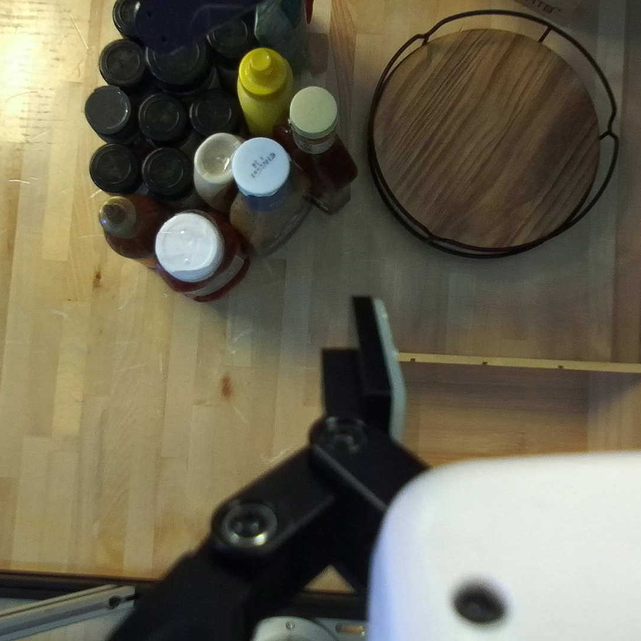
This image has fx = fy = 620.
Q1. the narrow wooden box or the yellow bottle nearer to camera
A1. The yellow bottle.

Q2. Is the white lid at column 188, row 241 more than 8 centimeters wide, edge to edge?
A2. No.

